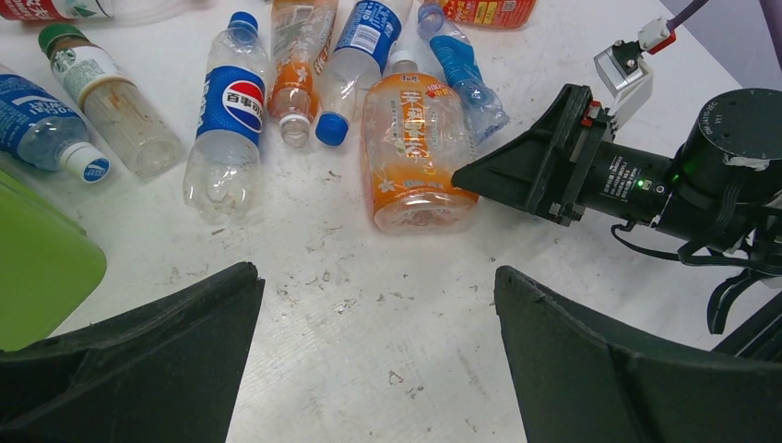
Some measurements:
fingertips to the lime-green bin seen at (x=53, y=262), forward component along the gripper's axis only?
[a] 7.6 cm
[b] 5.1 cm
[a] 7.6 cm
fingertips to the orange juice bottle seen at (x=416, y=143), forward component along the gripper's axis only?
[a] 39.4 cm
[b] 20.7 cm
[b] 20.7 cm
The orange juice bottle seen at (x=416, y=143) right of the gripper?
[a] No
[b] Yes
[b] Yes
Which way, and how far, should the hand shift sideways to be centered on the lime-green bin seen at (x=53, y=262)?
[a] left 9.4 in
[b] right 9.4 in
[a] left 9.4 in
